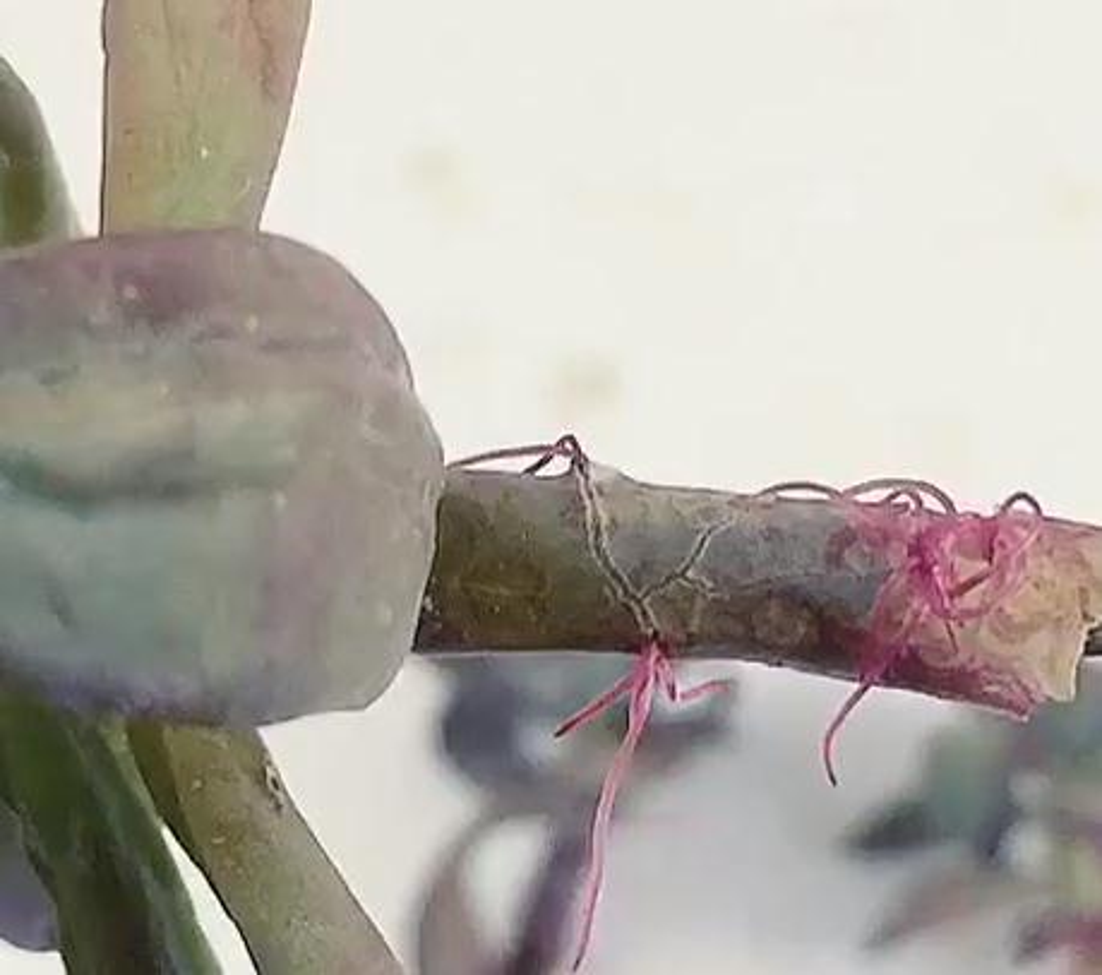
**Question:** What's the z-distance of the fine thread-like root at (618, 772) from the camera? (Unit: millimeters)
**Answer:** 205 millimeters from the camera.

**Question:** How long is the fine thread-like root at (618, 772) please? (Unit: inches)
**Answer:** close to 0.7 inches

